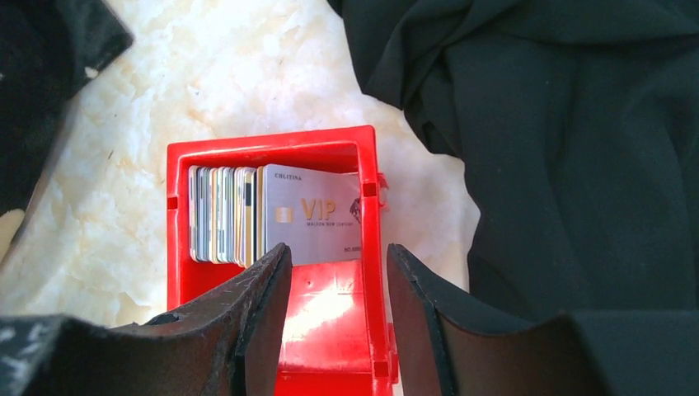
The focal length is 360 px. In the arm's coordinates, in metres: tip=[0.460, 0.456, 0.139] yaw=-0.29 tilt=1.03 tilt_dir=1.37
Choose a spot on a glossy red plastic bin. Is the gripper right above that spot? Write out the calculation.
Glossy red plastic bin: pixel (338, 360)
Going straight down, the gripper lands at: (361, 252)
Error right in the picture ≈ -0.019 m
Error up in the picture ≈ -0.077 m
Picture right, in the arm's axes = (cos(yaw), sin(yaw)) = (cos(-0.29), sin(-0.29)) = (0.958, -0.286)
Picture up, in the arm's axes = (-sin(yaw), cos(yaw)) = (0.286, 0.958)
Move = error right × picture right + error up × picture up = -0.019 × (0.958, -0.286) + (-0.077) × (0.286, 0.958) = (-0.040, -0.068) m
Goal = tip + move = (0.460, 0.456) + (-0.040, -0.068) = (0.420, 0.388) m
Length of the move = √((-0.040)² + (-0.068)²) = 0.079 m
Lined up (within 0.02 m)? 0.079 ≥ 0.02, so no
